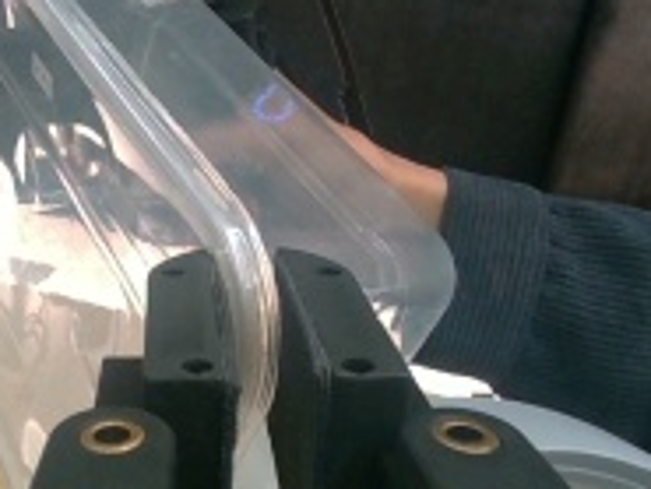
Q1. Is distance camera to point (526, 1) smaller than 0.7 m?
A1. no

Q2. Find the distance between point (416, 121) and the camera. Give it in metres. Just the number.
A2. 1.37

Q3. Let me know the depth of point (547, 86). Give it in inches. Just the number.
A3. 51

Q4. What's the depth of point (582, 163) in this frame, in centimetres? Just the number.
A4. 133

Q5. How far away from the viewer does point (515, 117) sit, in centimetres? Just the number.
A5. 133

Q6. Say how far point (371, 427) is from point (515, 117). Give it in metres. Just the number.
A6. 1.30

